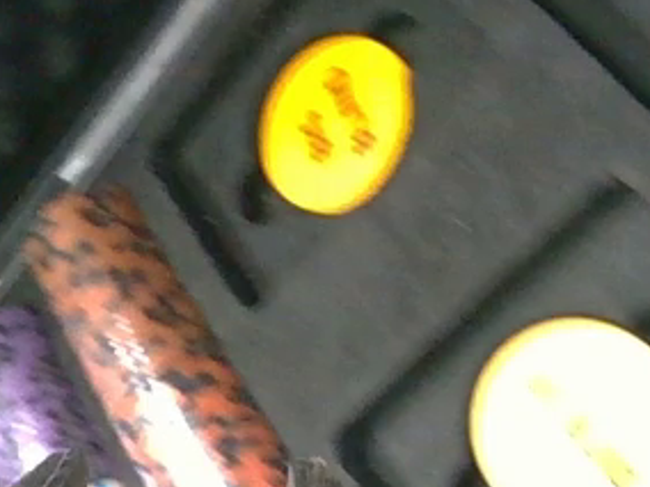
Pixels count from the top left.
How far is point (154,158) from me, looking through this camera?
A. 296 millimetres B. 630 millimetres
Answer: A
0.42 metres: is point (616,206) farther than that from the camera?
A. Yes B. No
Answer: B
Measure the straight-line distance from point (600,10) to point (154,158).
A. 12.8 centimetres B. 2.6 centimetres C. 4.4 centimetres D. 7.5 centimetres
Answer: A
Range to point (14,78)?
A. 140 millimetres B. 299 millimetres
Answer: B
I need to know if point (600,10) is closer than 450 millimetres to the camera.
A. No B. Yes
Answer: B
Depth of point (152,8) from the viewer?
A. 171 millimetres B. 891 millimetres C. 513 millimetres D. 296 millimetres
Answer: D
